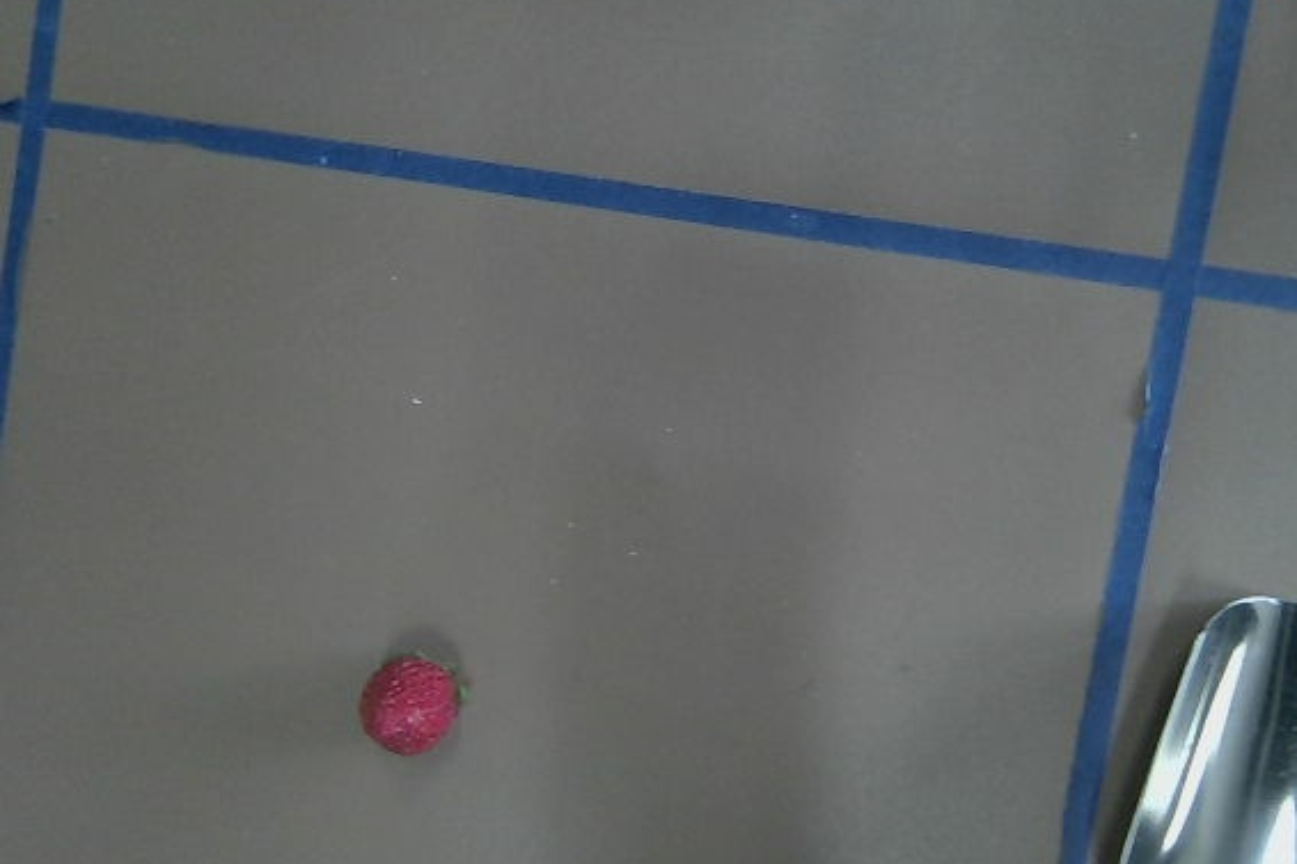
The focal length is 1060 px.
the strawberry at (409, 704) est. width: 3.1cm.
